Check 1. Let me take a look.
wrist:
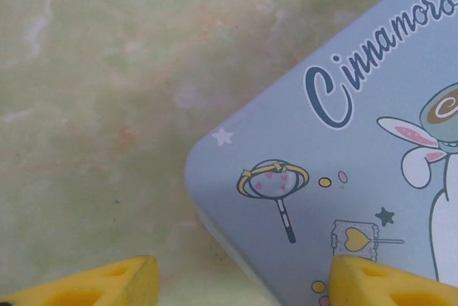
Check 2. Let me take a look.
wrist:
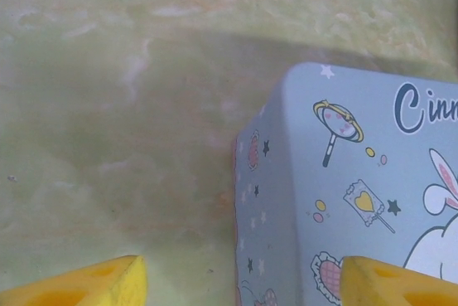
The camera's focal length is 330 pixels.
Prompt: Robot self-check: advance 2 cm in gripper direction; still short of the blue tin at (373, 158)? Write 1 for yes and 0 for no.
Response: 1

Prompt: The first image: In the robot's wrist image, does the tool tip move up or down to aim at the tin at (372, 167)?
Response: up

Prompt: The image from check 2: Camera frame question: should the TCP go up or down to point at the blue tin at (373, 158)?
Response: up

